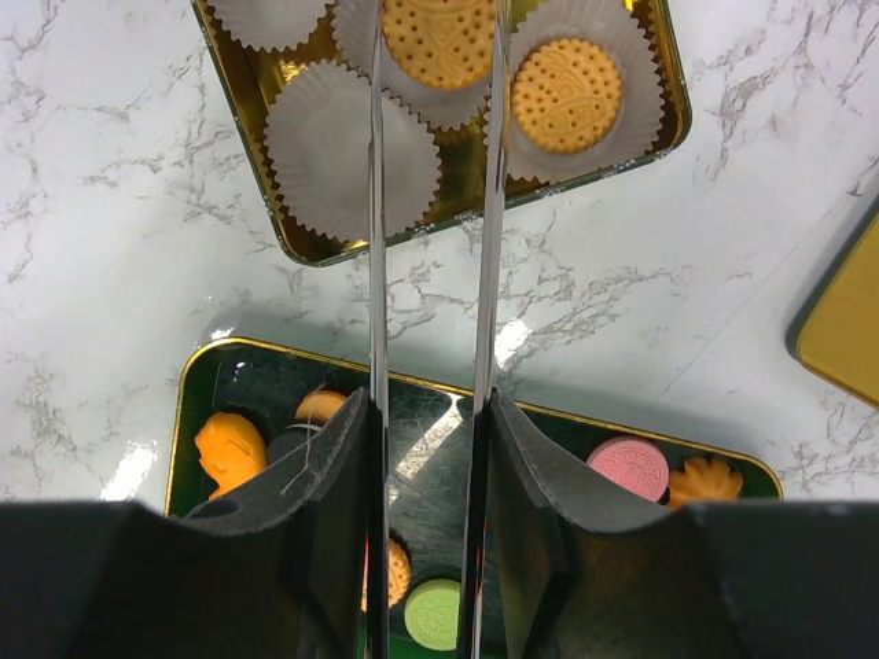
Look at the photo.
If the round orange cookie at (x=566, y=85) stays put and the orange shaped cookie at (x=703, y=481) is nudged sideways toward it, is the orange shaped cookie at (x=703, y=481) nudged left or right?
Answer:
left
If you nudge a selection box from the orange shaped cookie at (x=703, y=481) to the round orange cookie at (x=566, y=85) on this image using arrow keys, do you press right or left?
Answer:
left
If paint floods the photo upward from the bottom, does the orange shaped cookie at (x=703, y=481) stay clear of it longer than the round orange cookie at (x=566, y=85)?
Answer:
no
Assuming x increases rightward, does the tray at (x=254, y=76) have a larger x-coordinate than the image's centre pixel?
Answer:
no
